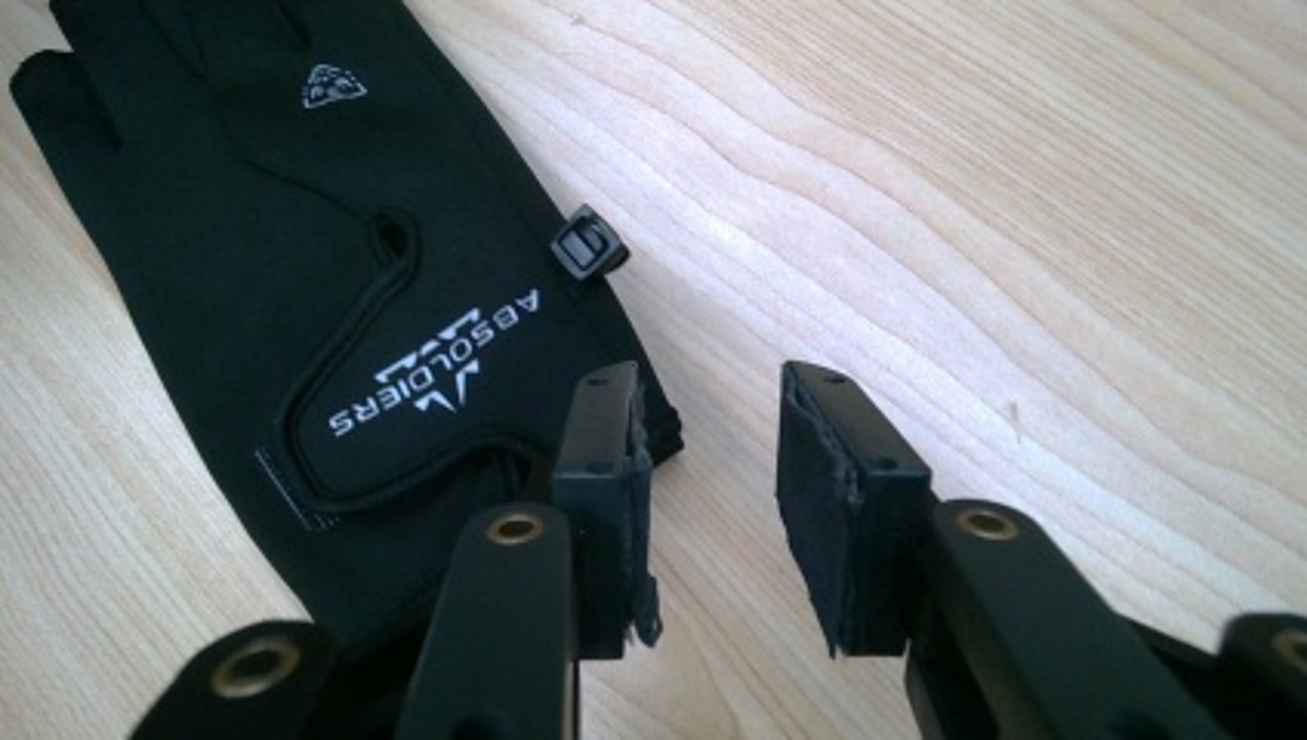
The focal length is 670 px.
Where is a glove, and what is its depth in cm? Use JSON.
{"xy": [319, 217], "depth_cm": 15.0}
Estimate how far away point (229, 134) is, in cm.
15.7
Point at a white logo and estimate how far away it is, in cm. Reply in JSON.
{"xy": [414, 383], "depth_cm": 13.9}
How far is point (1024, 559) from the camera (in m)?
0.065
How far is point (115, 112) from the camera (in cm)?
16.2
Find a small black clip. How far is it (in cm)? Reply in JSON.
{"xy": [593, 254], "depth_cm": 14.3}
